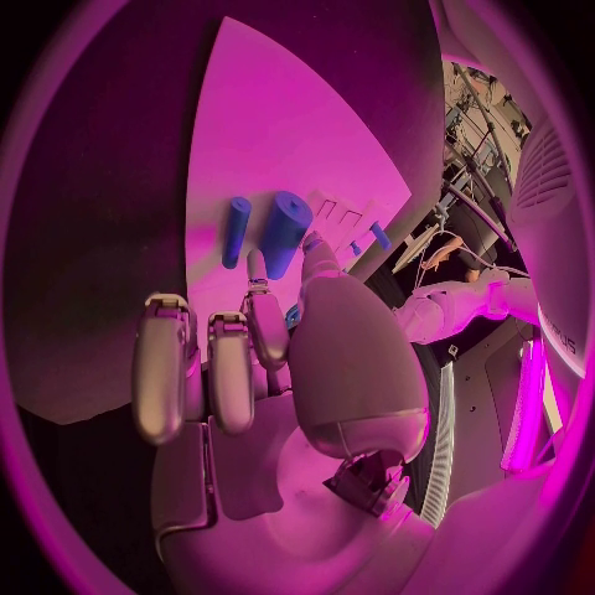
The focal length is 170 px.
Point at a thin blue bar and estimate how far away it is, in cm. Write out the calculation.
Location: (237, 231)
Opposite edges: (227, 268), (242, 197)
Span in the image = sqrt((242 - 227)^2 + (268 - 197)^2) = 73 px
Actual span ≈ 4.9 cm
Distance = focal length * actual span / span in the image = 170 * 4.9 / 73 = 11.4 cm
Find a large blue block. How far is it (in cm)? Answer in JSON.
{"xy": [286, 223], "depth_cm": 11.7}
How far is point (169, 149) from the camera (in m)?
0.06
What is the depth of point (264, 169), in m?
0.10
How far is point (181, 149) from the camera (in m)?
0.07
